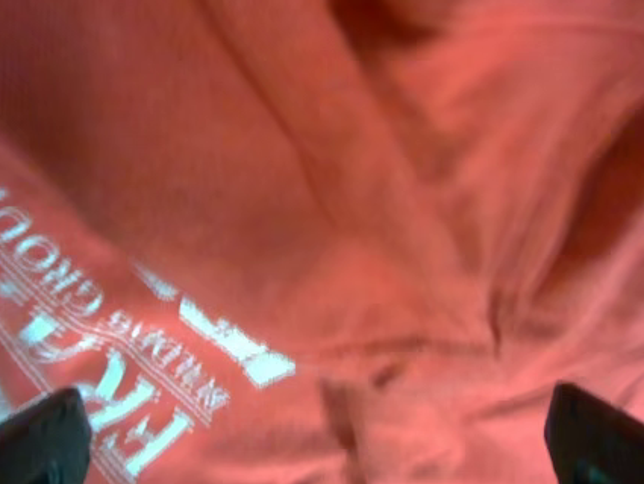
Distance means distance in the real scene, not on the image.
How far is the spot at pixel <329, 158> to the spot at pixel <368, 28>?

Around 1.3 in, point to point.

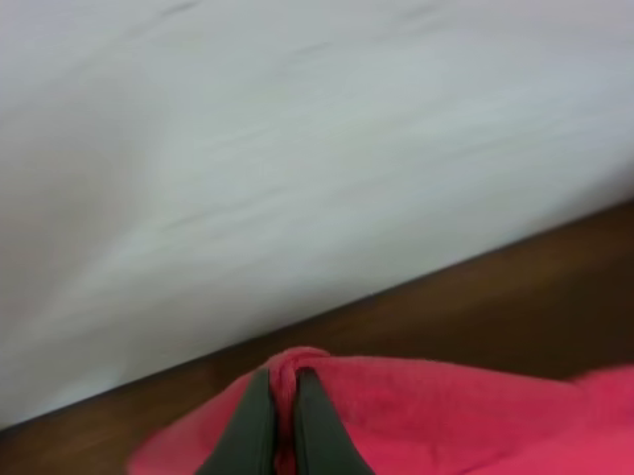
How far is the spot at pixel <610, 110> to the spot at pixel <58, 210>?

Around 9.9 in, point to point.

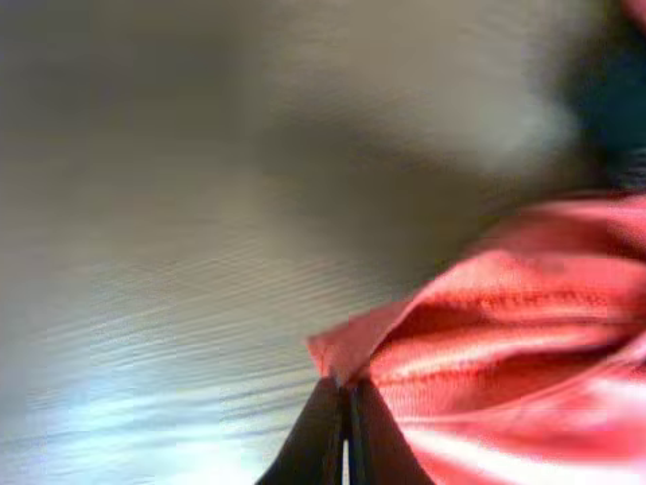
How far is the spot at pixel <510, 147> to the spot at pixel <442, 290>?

Around 2.0 in, point to point.

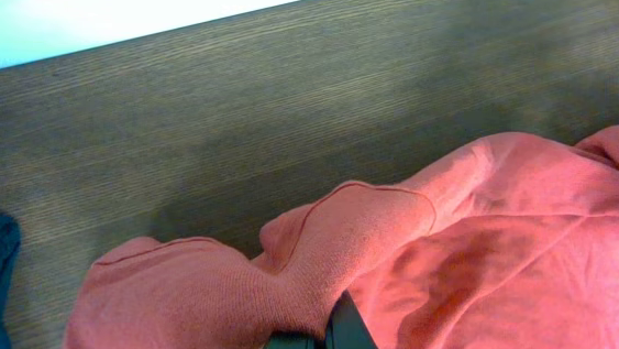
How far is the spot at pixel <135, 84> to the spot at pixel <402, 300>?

Around 11.6 in, point to point.

